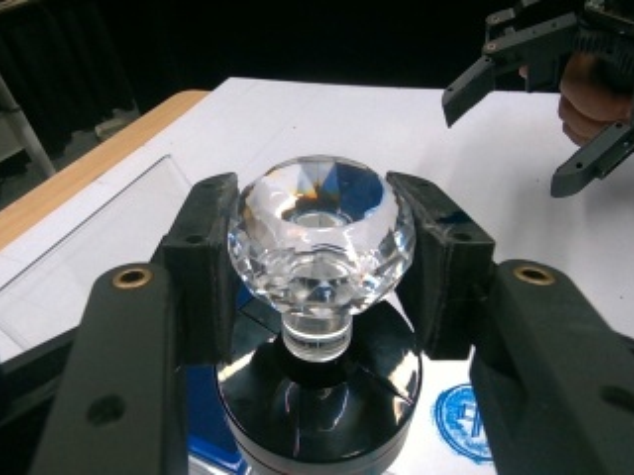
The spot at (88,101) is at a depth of 6.9 feet.
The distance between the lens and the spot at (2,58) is 5.6 feet.
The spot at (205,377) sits 0.8 feet from the camera.
